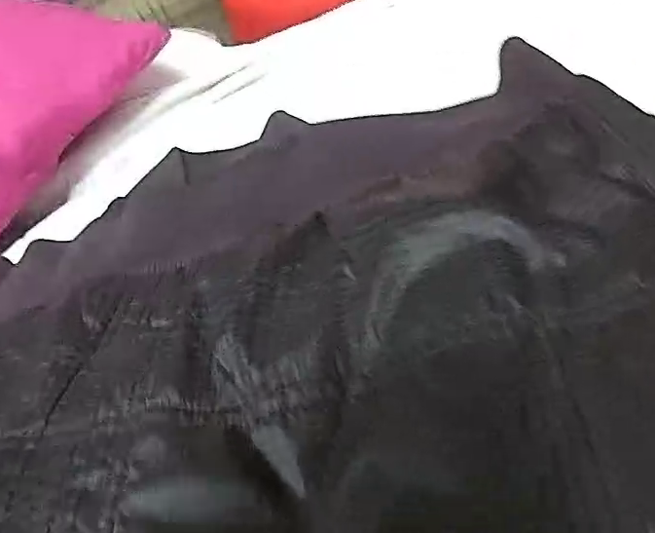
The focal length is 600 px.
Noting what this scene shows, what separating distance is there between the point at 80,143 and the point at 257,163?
276mm

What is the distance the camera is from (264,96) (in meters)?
0.493

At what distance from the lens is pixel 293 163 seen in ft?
1.104

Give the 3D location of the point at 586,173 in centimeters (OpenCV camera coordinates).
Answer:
(9.3, -3.6, 19.9)

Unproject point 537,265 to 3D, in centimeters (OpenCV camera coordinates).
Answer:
(6.5, -0.3, 17.9)

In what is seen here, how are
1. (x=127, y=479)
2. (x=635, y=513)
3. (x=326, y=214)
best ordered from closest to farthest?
(x=635, y=513), (x=127, y=479), (x=326, y=214)

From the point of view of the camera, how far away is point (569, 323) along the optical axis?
0.157m

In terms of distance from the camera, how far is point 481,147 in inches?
9.70

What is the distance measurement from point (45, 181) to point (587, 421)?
0.542m

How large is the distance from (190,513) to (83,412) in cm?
7.3

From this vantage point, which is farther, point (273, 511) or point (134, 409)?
point (134, 409)

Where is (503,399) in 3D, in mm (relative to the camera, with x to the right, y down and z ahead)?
(46, 32, 147)

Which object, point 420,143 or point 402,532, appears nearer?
point 402,532

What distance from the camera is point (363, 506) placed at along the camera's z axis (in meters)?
0.134

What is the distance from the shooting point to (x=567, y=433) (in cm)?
13.3

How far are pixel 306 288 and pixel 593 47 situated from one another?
0.985 feet

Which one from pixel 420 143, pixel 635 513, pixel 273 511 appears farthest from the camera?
pixel 420 143

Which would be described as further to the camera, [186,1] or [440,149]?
[186,1]

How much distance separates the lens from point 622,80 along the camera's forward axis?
12.80 inches

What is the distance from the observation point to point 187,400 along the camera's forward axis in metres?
0.183

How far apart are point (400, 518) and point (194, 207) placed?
0.242m

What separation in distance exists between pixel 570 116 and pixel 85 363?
8.74 inches

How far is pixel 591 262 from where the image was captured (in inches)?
6.67
